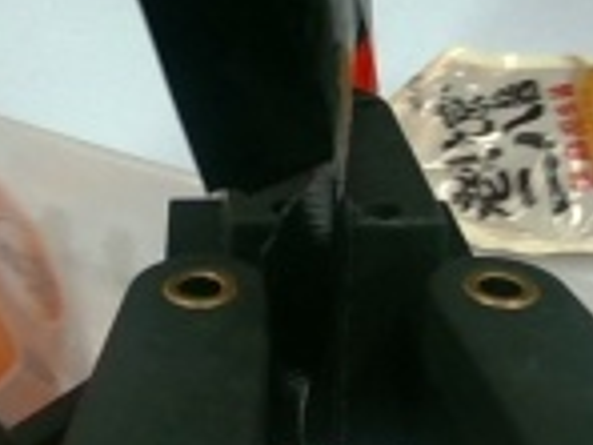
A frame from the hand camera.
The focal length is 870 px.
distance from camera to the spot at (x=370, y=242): 0.085 m.
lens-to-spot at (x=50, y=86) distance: 0.343 m.
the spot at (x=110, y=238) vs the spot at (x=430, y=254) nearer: The spot at (x=430, y=254).
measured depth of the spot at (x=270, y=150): 0.091 m.
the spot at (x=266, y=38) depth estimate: 0.083 m.
